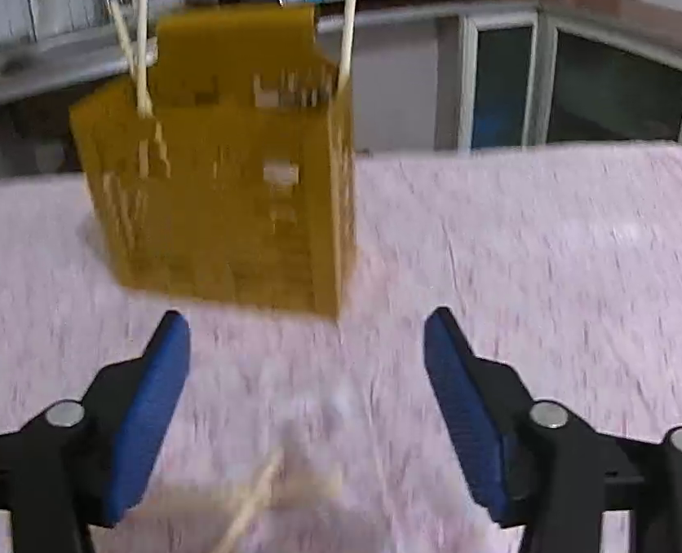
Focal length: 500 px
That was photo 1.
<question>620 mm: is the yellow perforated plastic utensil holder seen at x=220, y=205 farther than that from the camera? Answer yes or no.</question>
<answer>No.</answer>
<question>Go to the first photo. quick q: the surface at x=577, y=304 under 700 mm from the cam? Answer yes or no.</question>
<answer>Yes.</answer>
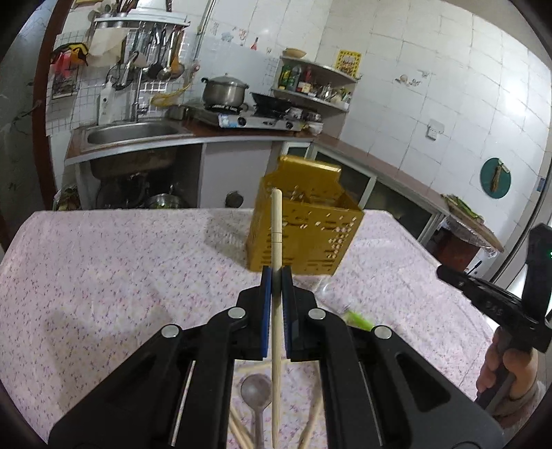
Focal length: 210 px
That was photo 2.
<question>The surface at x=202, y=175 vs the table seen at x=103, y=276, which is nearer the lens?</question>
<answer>table seen at x=103, y=276</answer>
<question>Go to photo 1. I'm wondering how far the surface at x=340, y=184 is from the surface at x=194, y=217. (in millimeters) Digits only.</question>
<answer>83</answer>
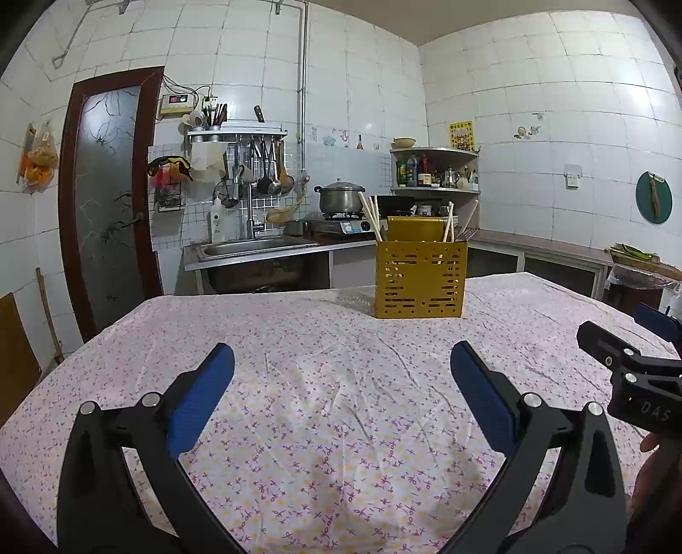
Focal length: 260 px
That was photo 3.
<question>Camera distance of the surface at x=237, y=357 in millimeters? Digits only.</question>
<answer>315</answer>
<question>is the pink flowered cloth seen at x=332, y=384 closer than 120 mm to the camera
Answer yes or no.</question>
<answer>No.</answer>
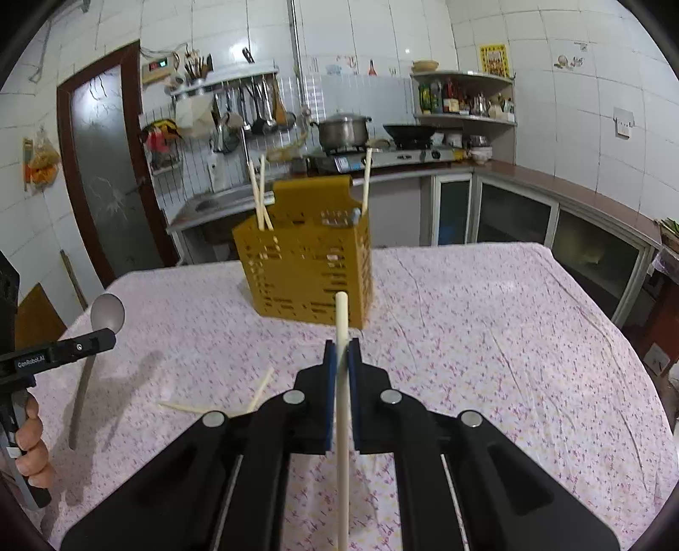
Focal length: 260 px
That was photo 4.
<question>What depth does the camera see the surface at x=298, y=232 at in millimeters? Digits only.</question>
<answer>271</answer>
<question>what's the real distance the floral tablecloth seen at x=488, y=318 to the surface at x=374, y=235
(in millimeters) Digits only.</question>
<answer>1030</answer>
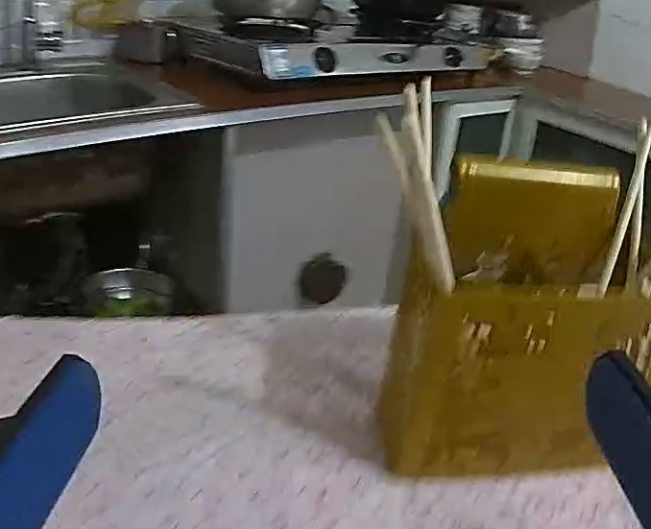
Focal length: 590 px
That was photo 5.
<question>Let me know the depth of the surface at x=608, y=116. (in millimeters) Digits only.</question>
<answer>1339</answer>
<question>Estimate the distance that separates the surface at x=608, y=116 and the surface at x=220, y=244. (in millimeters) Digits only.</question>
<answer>993</answer>
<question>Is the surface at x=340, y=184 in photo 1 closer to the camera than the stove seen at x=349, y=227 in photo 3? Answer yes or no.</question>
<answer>Yes.</answer>
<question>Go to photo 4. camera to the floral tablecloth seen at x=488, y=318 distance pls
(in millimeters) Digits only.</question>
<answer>293</answer>
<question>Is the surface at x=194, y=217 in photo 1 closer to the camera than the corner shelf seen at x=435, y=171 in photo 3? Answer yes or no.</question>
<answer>Yes.</answer>
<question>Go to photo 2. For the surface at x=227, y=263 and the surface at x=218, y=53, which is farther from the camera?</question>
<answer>surface at x=218, y=53</answer>
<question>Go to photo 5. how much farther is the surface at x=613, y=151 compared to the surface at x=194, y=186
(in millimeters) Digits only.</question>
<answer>263</answer>
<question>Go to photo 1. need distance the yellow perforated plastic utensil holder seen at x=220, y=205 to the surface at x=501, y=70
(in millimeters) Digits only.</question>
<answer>1288</answer>
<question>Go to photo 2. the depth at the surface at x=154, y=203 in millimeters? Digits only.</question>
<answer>1075</answer>
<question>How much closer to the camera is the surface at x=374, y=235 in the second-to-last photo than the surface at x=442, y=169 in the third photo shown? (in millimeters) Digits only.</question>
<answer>769</answer>
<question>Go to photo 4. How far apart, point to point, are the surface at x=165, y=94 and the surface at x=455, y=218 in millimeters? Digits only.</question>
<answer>1826</answer>
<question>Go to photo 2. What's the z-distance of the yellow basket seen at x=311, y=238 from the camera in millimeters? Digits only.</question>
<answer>308</answer>
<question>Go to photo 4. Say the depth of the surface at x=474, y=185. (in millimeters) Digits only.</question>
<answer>1282</answer>
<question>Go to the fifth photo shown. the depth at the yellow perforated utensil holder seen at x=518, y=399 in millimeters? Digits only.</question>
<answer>298</answer>
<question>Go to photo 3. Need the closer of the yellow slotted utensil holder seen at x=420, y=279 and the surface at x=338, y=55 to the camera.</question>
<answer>yellow slotted utensil holder seen at x=420, y=279</answer>
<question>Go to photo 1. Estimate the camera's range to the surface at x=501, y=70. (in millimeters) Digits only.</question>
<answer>1305</answer>
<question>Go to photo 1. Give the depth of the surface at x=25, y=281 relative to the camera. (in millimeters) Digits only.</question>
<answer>322</answer>
